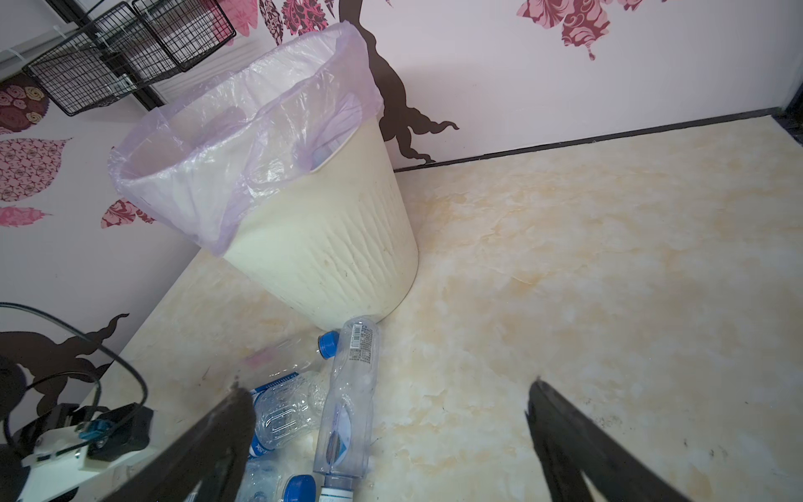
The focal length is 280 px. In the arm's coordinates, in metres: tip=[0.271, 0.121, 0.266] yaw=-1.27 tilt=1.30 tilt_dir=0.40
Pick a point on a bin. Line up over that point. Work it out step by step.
Bin: at (331, 243)
Going straight down, the gripper lands at: (485, 497)
Gap right in the image ≈ -0.089 m
Gap up in the image ≈ 0.173 m
Image right, in the arm's axes = (cos(yaw), sin(yaw)) = (cos(-1.27), sin(-1.27)) = (0.296, -0.955)
Image up, in the arm's axes = (-sin(yaw), cos(yaw)) = (0.955, 0.296)
Move = gap right × image right + gap up × image up = -0.089 × (0.296, -0.955) + 0.173 × (0.955, 0.296) = (0.139, 0.136) m
Target = tip + move = (0.271, 0.121) + (0.139, 0.136) = (0.410, 0.257) m
Distance to move = √(0.139² + 0.136²) = 0.194 m
Lined up to begin with (within 0.02 m)? 0.194 ≥ 0.02, so no
